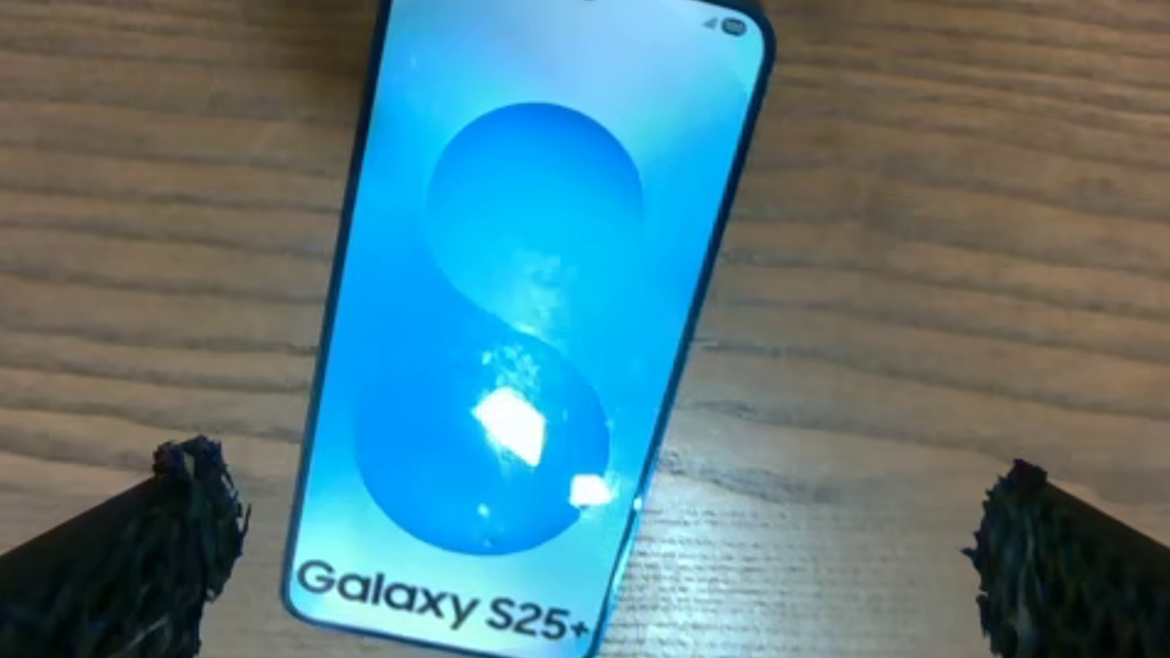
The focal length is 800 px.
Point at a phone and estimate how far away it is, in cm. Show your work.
Pixel: (564, 89)
Edge pixels: (336, 265), (688, 334)
Size in the image = √((688 − 336)² + (334 − 265)²) = 359 px
Real size ≈ 7.4 cm
Depth = focal length × real size / size in the image = 800 × 7.4 / 359 = 16.5 cm
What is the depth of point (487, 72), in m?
0.152
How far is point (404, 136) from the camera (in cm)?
15.5
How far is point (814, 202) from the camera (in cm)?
17.1
